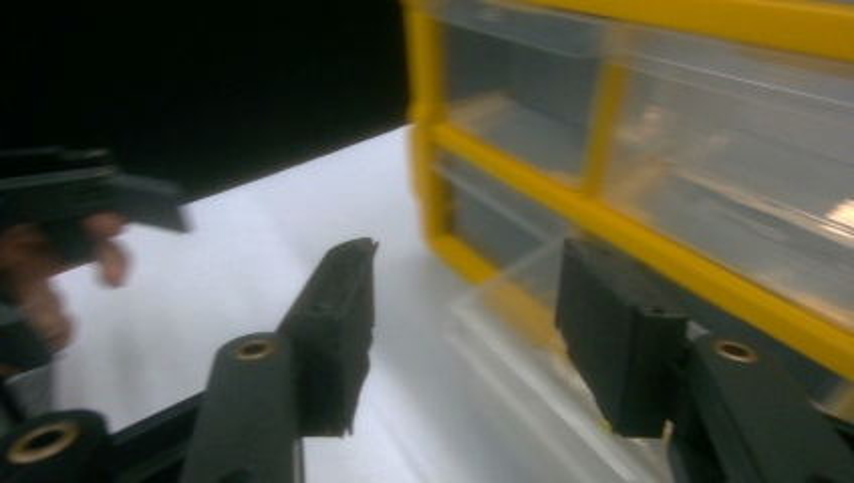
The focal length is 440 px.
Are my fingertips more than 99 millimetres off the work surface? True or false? True.
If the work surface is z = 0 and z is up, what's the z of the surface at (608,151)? About 147 millimetres.
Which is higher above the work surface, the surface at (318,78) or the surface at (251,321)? The surface at (318,78).
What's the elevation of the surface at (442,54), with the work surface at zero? About 163 millimetres.
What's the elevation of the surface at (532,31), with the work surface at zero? About 193 millimetres.
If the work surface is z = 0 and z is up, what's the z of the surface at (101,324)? About 0 millimetres.
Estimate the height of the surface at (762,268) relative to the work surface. About 127 millimetres.
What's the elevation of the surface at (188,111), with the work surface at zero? About 85 millimetres.
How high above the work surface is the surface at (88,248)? About 115 millimetres.
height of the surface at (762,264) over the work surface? About 128 millimetres.
